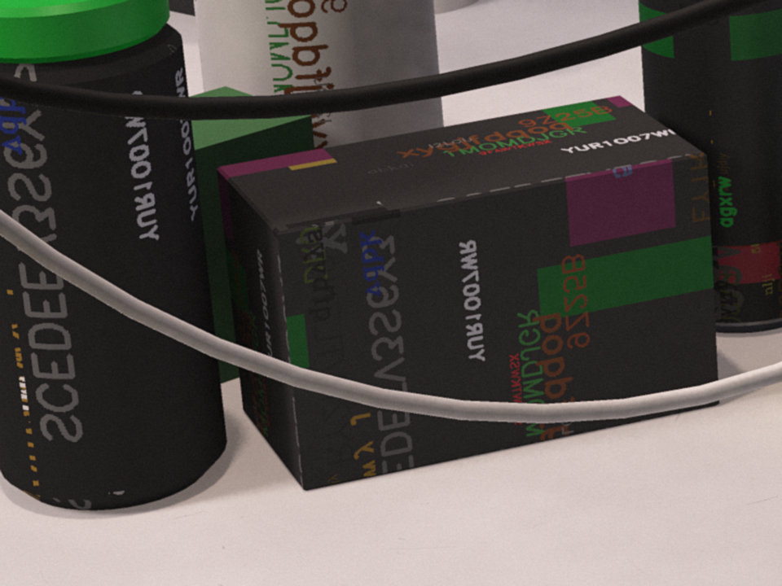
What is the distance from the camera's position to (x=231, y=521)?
0.845 metres

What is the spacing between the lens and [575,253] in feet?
2.825

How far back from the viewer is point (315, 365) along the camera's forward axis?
84.8 cm

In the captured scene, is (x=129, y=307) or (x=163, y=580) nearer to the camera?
(x=129, y=307)

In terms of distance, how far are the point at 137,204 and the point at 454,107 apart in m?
0.366

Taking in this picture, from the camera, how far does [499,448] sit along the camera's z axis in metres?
0.873

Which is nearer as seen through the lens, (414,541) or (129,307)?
(129,307)

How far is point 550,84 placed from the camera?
1196mm

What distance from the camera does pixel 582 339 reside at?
870 millimetres

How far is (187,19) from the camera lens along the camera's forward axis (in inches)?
52.26

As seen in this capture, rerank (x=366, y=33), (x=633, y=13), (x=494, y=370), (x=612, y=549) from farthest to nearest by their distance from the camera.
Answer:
(x=633, y=13), (x=366, y=33), (x=494, y=370), (x=612, y=549)

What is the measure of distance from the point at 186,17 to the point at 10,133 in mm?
519

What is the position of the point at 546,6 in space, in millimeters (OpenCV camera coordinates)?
(64, -119, 1299)

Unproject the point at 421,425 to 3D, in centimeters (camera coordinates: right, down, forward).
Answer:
(0.8, 3.7, 86.3)

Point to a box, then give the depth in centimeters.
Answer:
[470,281], 85.4 centimeters

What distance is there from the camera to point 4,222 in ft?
1.896

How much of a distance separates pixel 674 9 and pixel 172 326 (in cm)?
35.4

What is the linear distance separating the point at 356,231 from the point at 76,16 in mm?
96
